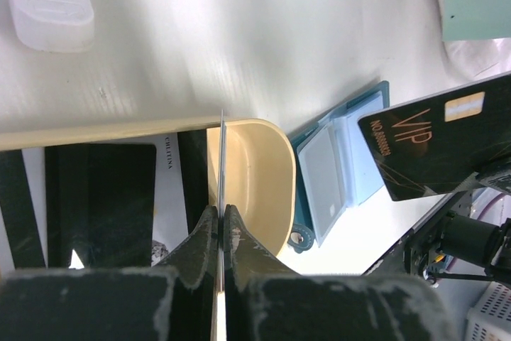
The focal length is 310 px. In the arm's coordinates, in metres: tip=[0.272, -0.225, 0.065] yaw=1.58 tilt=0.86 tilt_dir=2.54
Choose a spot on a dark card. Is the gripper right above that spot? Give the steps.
Dark card: at (436, 136)
Where the gripper would land: (180, 189)
Gap right in the image ≈ 0.030 m
Gap up in the image ≈ 0.040 m
Image right, in the arm's axes = (cos(yaw), sin(yaw)) = (cos(1.58), sin(1.58)) = (-0.009, 1.000)
Image up, in the arm's axes = (-sin(yaw), cos(yaw)) = (-1.000, -0.009)
Move = gap right * image right + gap up * image up = 0.030 * (-0.009, 1.000) + 0.040 * (-1.000, -0.009) = (-0.040, 0.030) m
Goal = tip + move = (0.272, -0.225) + (-0.040, 0.030) = (0.232, -0.195) m
Length of the move = sqrt((-0.040)^2 + 0.030^2) = 0.050 m
Lined up (within 0.02 m)? 0.050 >= 0.02, so no
